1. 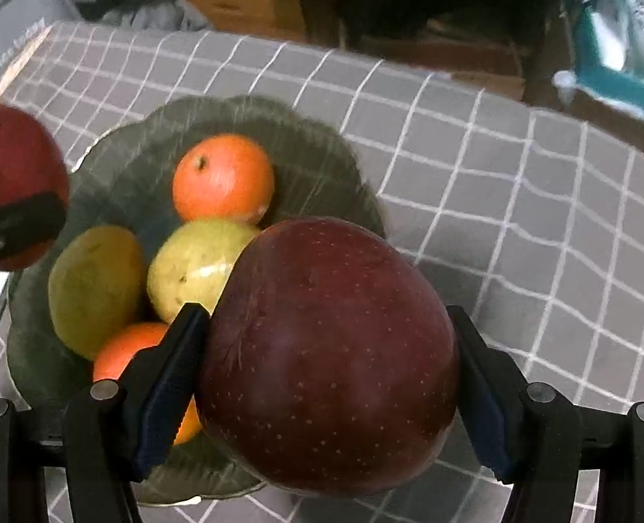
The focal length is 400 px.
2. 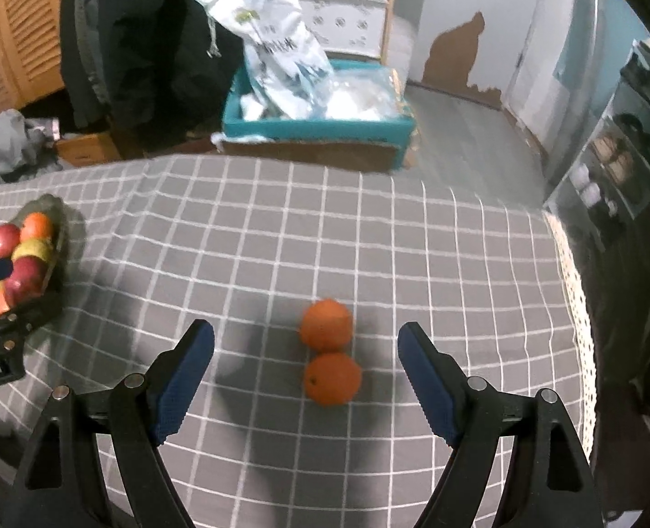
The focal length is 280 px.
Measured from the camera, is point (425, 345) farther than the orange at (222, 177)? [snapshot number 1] no
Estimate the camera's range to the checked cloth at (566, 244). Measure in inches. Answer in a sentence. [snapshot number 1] I'd estimate 7.8 inches.
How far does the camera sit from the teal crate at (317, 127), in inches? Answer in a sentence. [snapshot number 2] The teal crate at (317, 127) sits about 17.3 inches away.
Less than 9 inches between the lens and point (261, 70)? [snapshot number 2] no
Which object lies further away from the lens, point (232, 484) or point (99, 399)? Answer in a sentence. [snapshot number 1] The more distant is point (232, 484).
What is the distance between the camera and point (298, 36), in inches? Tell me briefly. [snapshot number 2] About 17.7 inches from the camera.
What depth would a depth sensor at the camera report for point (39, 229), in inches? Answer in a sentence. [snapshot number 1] It's roughly 4.9 inches from the lens.
